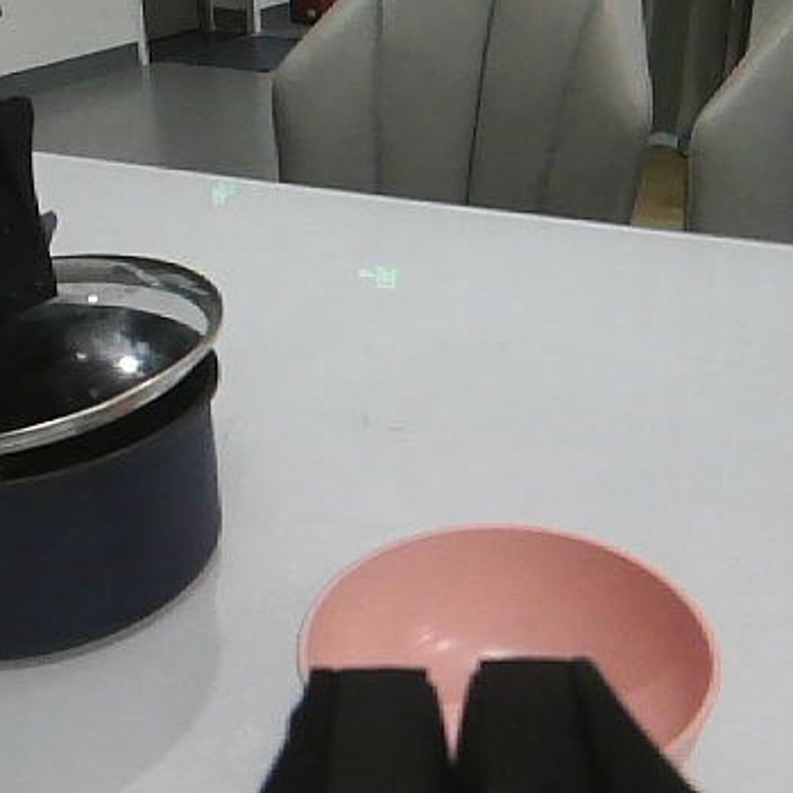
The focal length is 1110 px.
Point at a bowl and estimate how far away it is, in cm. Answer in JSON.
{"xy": [440, 603], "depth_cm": 41.3}
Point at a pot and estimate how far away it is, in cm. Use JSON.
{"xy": [7, 497], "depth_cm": 39.5}
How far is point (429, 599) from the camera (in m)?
0.411
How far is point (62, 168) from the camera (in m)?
1.055
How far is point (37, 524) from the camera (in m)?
0.405
